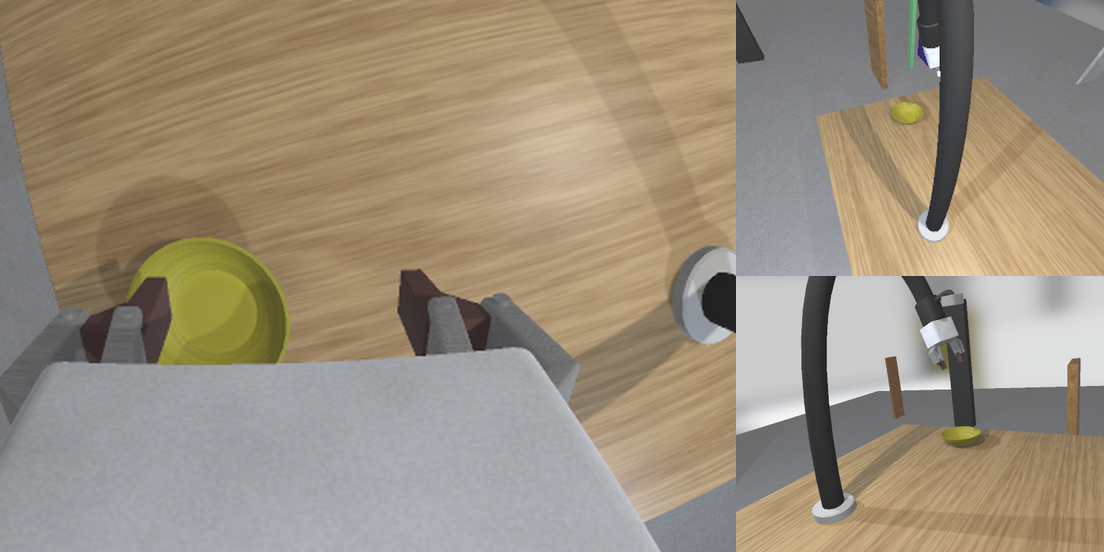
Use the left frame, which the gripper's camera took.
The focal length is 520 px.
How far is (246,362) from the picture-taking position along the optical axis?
16.22 inches

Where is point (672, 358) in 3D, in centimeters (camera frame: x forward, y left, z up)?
(44.3, -29.6, -8.5)

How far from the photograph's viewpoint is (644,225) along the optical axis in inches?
16.48

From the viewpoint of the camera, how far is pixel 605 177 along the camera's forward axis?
410 mm

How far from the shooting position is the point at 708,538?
131.6cm

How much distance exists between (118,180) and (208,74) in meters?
0.119

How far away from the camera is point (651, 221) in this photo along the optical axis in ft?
1.372

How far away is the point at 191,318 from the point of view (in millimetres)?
414

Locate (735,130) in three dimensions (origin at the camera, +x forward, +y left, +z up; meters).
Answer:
(0.407, -0.362, 0.126)

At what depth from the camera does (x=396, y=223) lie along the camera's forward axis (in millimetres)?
410

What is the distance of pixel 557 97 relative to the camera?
1.299 ft

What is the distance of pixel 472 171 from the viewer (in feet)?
1.327

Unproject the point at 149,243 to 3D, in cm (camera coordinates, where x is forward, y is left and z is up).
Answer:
(40.5, 18.2, 2.6)
